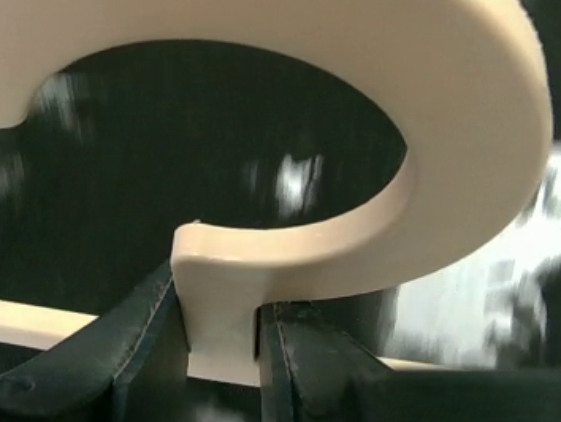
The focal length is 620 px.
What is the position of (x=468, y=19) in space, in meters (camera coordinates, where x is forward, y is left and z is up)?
(0.069, -0.021, 0.021)

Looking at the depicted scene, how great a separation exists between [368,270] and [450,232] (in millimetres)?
16

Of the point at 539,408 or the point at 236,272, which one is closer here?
the point at 539,408

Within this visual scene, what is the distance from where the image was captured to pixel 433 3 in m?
0.07

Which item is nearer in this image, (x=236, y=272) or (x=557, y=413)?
(x=557, y=413)

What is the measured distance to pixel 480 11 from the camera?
6.8 centimetres

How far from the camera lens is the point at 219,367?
0.468 ft

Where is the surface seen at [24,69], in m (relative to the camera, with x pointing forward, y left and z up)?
(0.083, 0.035, 0.020)

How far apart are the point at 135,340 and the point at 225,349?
4.5cm

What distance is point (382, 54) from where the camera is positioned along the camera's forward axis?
0.242 feet

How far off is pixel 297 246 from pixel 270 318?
0.51 inches

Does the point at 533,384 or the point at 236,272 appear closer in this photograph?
the point at 533,384

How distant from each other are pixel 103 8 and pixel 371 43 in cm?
3.3

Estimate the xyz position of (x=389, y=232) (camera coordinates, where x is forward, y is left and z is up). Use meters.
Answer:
(0.099, -0.017, -0.003)

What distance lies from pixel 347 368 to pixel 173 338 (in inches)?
1.47

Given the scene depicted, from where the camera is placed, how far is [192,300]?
0.12m

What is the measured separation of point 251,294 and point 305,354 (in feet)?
0.10

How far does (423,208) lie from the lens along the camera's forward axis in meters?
0.09

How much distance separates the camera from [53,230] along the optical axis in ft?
0.70

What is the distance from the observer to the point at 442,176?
8.9 cm

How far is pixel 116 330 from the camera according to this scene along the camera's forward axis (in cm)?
9.5
